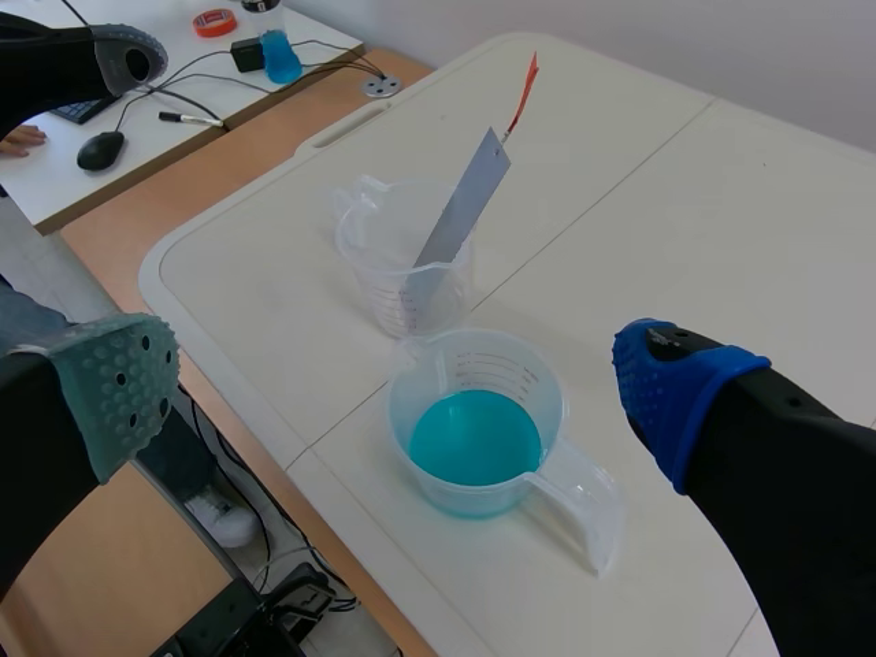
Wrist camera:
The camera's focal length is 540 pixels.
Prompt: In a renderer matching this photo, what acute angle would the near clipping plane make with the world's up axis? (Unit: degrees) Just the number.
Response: 55

